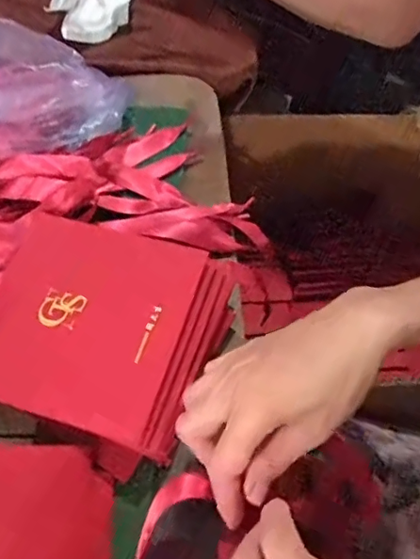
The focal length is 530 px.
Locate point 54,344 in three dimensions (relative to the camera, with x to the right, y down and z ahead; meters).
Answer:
(-0.106, 0.044, 0.380)

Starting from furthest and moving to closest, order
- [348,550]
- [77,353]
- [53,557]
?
[348,550], [77,353], [53,557]

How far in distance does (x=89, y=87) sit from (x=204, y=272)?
8.29 inches

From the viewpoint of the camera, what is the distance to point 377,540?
436 mm

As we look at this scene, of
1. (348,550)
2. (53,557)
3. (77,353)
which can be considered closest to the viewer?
(53,557)

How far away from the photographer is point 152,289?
15.08 inches

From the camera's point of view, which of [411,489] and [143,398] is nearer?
[143,398]

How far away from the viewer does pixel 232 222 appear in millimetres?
468

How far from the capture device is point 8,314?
0.398 m

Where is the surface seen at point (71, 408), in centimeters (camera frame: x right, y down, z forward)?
(-8.9, 8.2, 35.9)

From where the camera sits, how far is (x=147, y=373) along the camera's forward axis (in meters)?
0.368

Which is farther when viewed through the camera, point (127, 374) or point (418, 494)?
point (418, 494)

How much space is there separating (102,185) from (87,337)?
16.3cm

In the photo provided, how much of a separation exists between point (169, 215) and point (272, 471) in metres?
0.239

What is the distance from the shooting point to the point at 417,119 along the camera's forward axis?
63.6cm

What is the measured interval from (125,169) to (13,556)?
303 millimetres

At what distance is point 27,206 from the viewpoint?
43.8cm

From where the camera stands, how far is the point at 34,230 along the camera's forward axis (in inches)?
17.03

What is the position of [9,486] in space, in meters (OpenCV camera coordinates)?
(-0.118, 0.122, 0.338)

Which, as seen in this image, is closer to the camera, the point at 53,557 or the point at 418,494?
the point at 53,557

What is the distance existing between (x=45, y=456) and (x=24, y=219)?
0.187 metres

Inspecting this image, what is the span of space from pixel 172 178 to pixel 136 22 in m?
0.259

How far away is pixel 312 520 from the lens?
434mm
